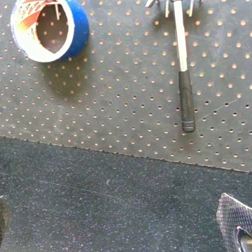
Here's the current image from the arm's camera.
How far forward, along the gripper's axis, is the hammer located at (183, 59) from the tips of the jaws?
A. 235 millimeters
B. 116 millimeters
A
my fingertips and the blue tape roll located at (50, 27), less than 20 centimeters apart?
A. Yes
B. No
B
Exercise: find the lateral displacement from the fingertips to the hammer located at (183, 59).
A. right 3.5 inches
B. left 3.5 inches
A
